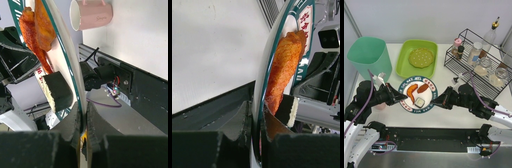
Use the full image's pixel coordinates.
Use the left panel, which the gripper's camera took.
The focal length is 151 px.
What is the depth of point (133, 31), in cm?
38.6
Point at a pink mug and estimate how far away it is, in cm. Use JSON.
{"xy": [91, 15], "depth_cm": 40.7}
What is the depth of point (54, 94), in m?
0.176
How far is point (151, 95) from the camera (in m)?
0.386
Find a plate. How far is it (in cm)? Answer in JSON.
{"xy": [64, 52], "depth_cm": 10.3}
